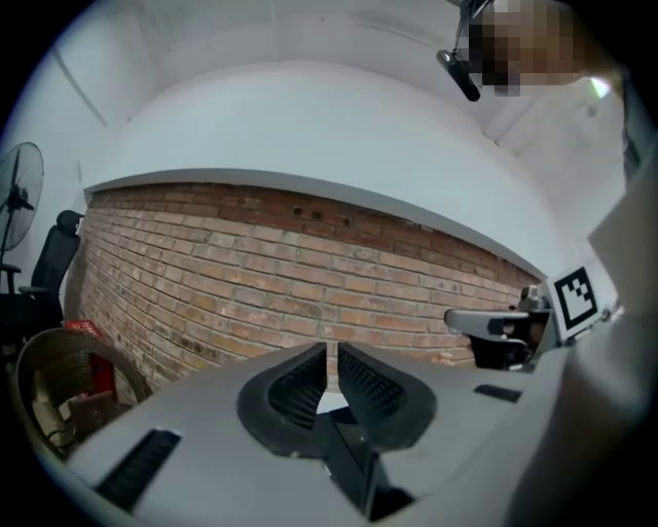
Prompt: I'd like the distance from the camera to the point at (353, 136). Give it in meters.
Response: 0.534 metres

Prompt: Give me the direct distance from the point at (440, 148) to the point at (240, 328). Give it in meters.
Response: 1.233 metres

Prompt: What's the range from the camera to the point at (440, 148), in meters?
Response: 0.608 metres

Prompt: Does the point at (426, 218) appear deeper in the image than the point at (416, 231)?
Response: nope

Prompt: Determine whether the point at (214, 264) is positioned at a distance of less than 0.8 metres from the camera.
Response: yep

Prompt: How far back from the lens is the point at (240, 328), in meters?
Response: 0.456 metres

Prompt: Report the depth value at the point at (213, 284). Give it in meters.
Response: 0.478 metres

